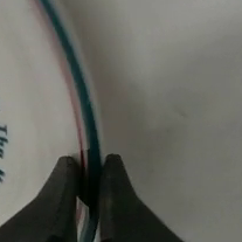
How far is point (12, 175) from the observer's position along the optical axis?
0.590 ft

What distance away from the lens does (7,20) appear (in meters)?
0.154

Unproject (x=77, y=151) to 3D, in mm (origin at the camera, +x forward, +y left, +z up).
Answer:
(166, 16, -11)

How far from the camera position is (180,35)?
0.142 meters

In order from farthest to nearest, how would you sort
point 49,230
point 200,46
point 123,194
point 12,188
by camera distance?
1. point 12,188
2. point 200,46
3. point 123,194
4. point 49,230

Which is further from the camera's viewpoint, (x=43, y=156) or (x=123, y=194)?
(x=43, y=156)

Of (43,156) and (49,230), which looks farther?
(43,156)

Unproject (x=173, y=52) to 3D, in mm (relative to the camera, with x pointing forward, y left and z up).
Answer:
(145, -16, 22)

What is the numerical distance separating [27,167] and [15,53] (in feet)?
0.147

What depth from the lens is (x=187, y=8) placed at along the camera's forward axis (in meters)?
0.138

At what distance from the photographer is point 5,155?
6.95 inches

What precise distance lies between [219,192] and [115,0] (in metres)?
0.073

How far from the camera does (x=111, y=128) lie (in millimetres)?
163

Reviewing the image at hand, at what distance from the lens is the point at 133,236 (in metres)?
0.082

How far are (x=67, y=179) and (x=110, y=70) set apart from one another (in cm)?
4.9

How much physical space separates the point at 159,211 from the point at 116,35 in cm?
6.5

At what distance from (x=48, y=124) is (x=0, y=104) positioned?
0.019 meters

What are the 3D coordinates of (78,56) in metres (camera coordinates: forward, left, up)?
(0.155, 0.014, 0.022)

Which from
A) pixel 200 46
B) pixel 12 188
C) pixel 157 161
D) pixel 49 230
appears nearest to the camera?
pixel 49 230

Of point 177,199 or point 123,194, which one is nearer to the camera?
point 123,194

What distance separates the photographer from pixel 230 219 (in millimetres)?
161

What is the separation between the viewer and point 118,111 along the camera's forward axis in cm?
15.9
